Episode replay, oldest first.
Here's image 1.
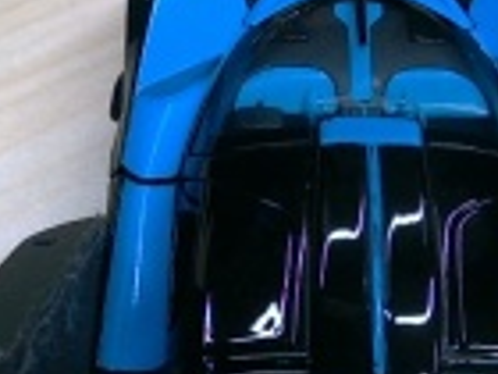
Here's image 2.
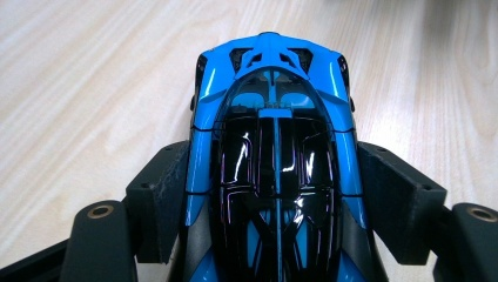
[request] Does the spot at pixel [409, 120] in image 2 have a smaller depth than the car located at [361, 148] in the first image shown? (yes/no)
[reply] no
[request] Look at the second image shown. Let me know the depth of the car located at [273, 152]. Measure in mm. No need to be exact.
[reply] 77
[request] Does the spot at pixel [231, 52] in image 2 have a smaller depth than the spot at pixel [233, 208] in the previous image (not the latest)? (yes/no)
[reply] no
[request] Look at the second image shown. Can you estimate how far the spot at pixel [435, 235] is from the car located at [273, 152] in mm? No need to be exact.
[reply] 46
